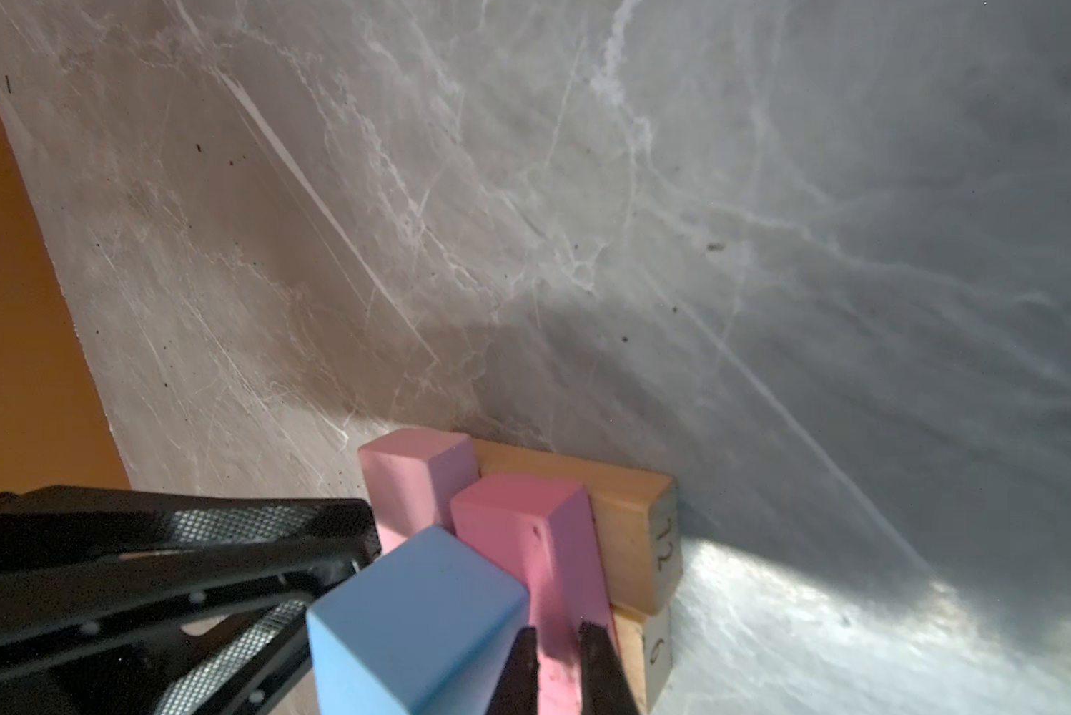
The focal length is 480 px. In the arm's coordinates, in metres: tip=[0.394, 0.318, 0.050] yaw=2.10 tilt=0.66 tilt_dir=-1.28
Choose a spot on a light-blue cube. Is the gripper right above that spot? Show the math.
Light-blue cube: pixel (410, 651)
Where the gripper would land: (561, 644)
Offset right in the image ≈ -0.013 m
Offset up in the image ≈ 0.011 m
Image right, in the arm's axes = (cos(yaw), sin(yaw)) = (cos(2.10), sin(2.10)) = (-0.505, 0.863)
Image up, in the arm's axes = (-sin(yaw), cos(yaw)) = (-0.863, -0.505)
Move = offset right × image right + offset up × image up = -0.013 × (-0.505, 0.863) + 0.011 × (-0.863, -0.505) = (-0.003, -0.017) m
New position = tip + move = (0.394, 0.318) + (-0.003, -0.017) = (0.391, 0.301) m
Length of the move = √((-0.003)² + (-0.017)²) = 0.017 m
Lined up (within 0.02 m)? 0.017 < 0.02, so yes
